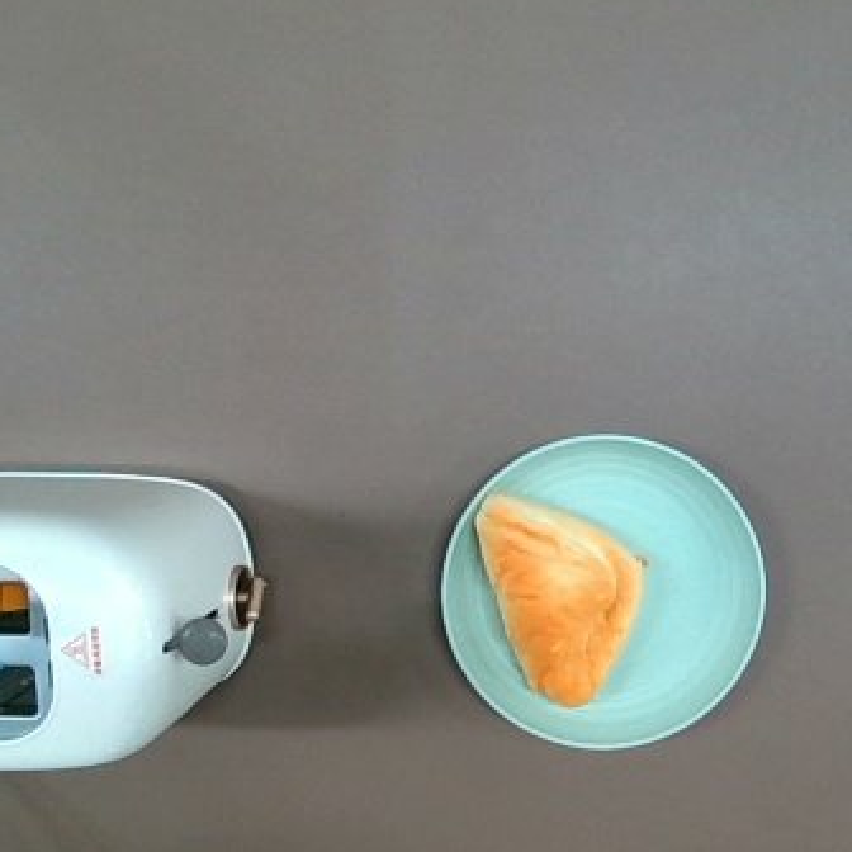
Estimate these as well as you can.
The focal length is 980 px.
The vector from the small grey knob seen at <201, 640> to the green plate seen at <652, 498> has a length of 27.3 centimeters.
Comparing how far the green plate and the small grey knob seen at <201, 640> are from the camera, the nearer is the small grey knob.
